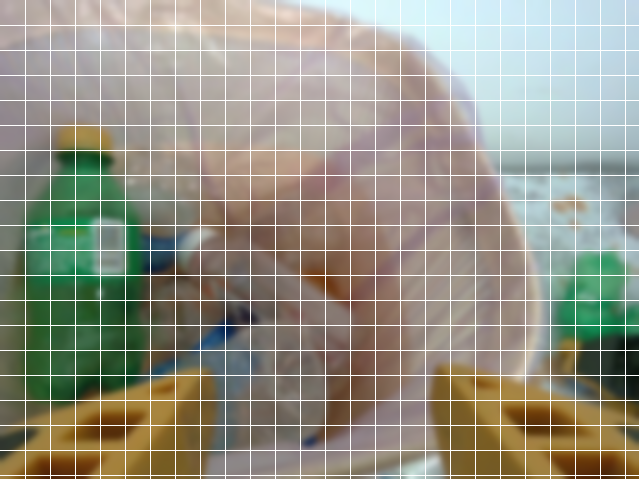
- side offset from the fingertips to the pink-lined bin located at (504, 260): right by 7.5 cm
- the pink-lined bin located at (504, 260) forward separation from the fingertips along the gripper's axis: 7.4 cm
